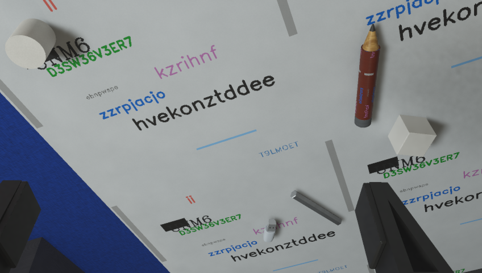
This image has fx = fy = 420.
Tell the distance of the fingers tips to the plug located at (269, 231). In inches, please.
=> approx 13.7 inches
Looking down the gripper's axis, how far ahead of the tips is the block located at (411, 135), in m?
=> About 0.184 meters, forward only.
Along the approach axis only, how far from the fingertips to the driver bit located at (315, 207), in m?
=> About 0.197 meters, forward only.
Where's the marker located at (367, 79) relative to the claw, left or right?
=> Right.
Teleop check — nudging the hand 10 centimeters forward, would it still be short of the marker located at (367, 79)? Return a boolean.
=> true
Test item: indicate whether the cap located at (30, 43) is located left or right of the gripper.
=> Confirmed: left.
